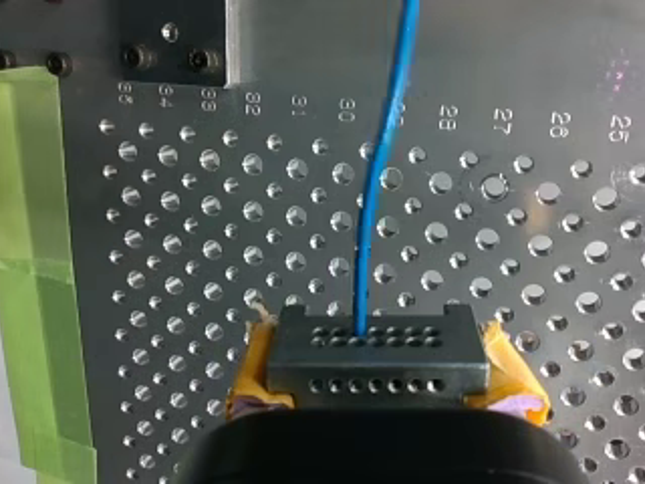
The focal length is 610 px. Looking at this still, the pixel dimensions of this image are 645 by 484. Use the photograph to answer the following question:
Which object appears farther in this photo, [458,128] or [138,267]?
[138,267]

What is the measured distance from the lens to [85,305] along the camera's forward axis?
0.31m

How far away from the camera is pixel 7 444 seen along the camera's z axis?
1.166ft

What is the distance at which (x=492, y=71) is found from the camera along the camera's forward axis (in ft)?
0.71

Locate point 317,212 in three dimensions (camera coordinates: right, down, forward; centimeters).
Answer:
(-0.2, -1.2, 25.4)

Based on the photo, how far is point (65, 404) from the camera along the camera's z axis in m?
0.33

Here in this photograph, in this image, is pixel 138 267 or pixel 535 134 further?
pixel 138 267

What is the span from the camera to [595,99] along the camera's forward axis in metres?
0.21

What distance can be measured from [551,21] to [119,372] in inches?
9.94

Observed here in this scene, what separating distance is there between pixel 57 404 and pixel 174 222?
13.2 cm

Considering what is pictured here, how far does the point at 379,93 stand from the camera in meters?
0.23

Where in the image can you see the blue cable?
(375, 168)

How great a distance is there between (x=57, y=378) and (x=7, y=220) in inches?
3.34

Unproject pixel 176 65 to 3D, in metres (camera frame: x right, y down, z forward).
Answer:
(-0.059, -0.071, 0.253)

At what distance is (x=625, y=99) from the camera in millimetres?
205

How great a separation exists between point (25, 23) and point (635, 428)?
1.010 feet

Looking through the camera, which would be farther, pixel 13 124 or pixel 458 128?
pixel 13 124

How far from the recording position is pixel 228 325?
28.3 centimetres
